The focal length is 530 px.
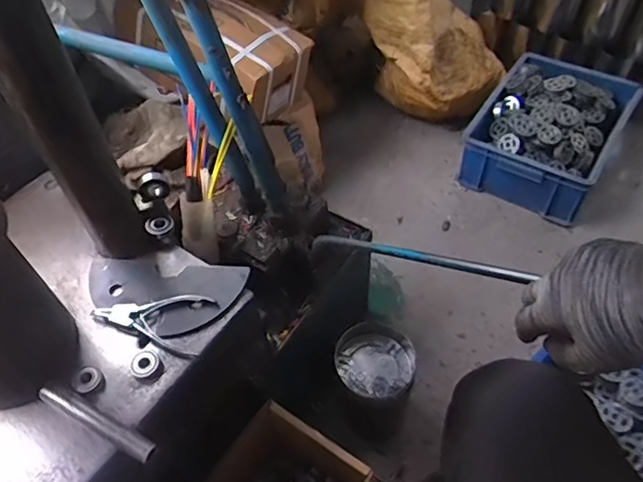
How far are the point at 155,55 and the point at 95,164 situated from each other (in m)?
0.240

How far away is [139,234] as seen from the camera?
0.655 m

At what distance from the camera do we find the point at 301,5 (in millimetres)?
1257

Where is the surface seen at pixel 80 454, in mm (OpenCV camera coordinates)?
(-238, 211, 524)

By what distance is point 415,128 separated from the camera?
1478 mm

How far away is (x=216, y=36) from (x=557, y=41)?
4.072ft

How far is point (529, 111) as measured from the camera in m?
1.302

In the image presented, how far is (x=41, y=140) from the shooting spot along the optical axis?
0.511m

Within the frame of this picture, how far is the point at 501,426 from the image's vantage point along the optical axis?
51.4 cm

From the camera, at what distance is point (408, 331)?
1096mm

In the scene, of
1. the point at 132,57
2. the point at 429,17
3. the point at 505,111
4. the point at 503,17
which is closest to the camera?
the point at 132,57

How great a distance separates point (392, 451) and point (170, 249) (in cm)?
56.2

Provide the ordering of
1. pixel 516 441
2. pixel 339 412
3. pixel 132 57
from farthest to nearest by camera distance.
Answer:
pixel 339 412
pixel 132 57
pixel 516 441

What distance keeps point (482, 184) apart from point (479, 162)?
0.243 ft

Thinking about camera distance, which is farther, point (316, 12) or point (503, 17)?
point (503, 17)

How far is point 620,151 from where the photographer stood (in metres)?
1.424

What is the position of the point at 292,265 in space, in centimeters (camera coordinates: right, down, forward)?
(-4.4, 3.8, 80.8)

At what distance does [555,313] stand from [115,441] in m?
0.413

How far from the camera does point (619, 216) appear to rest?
137.4cm

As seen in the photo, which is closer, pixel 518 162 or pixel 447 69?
pixel 518 162

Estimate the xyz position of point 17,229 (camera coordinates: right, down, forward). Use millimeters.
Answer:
(-409, -15, 711)

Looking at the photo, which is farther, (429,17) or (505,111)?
(505,111)

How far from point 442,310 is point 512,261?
0.765 ft
